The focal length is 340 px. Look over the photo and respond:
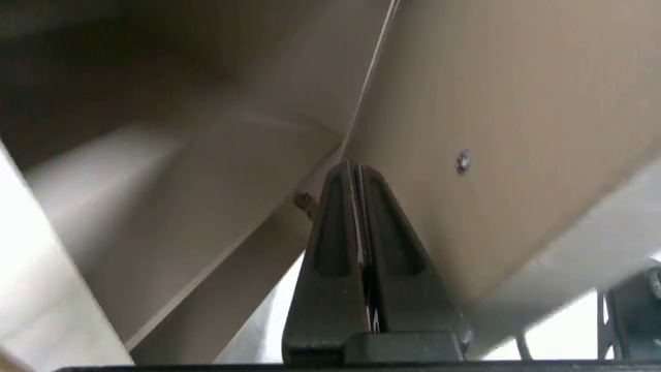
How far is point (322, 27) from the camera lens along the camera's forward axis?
44.2cm

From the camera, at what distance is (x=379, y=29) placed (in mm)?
408

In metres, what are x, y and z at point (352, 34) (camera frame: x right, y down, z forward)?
(0.029, -0.201, 0.428)

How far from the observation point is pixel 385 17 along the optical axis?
40.0cm

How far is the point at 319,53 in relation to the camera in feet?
1.518

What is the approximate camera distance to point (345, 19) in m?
0.421

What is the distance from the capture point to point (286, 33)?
470mm

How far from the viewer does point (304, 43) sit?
465mm

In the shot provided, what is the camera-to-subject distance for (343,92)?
47.8 centimetres

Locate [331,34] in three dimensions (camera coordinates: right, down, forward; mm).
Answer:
(1, -207, 442)

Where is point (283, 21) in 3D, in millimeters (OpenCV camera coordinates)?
(-64, -236, 463)

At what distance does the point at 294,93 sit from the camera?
51.6 centimetres
